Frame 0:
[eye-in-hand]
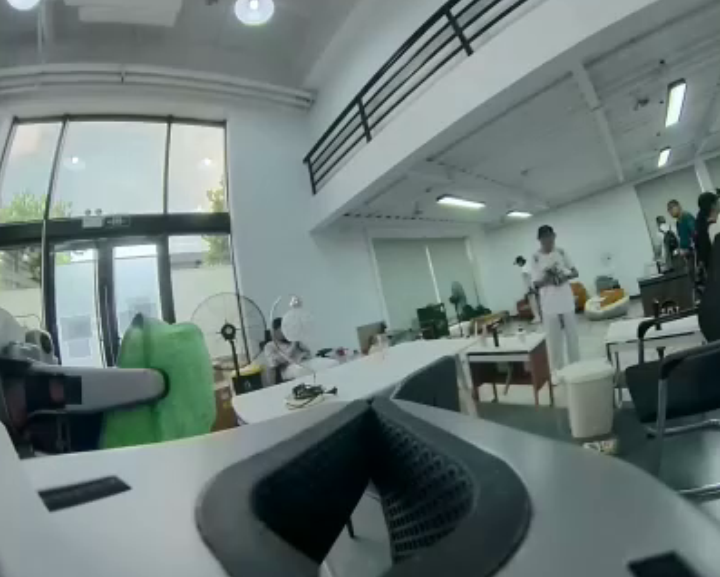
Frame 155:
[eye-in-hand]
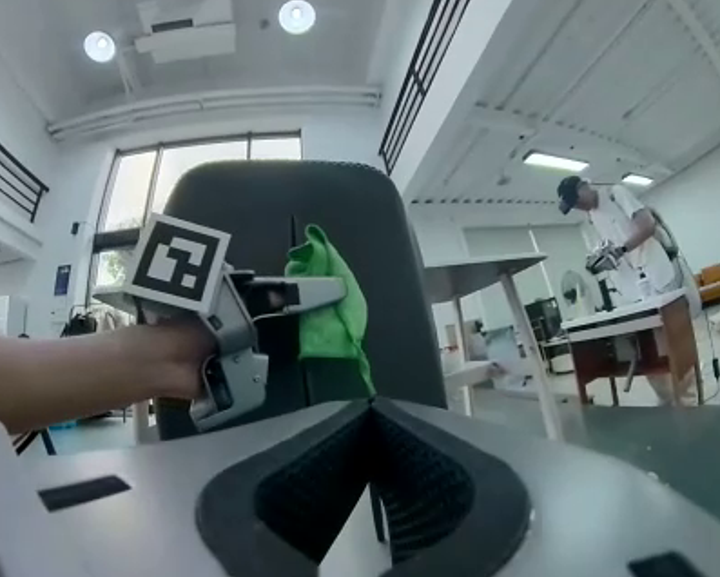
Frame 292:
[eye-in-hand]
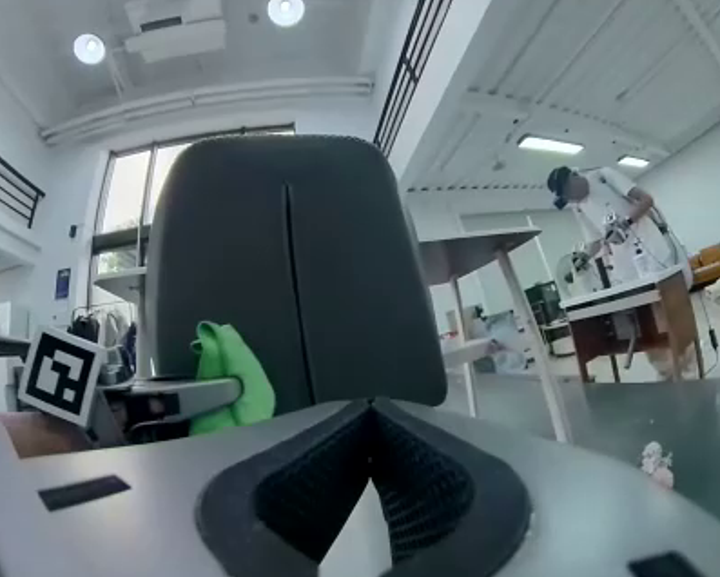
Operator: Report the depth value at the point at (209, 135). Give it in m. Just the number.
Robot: 4.27
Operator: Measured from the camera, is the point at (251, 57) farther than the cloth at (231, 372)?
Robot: Yes
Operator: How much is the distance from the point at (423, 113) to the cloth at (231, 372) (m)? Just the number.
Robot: 2.92
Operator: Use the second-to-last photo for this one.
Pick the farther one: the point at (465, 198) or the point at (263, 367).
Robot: point at (465, 198)
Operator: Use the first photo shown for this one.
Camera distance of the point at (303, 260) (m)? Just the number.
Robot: 4.27
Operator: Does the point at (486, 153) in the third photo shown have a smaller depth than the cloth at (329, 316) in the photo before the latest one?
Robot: No
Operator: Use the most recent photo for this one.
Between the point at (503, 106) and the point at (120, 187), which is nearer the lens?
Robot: point at (503, 106)
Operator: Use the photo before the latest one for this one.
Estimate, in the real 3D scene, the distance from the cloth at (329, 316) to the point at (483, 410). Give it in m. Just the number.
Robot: 2.01
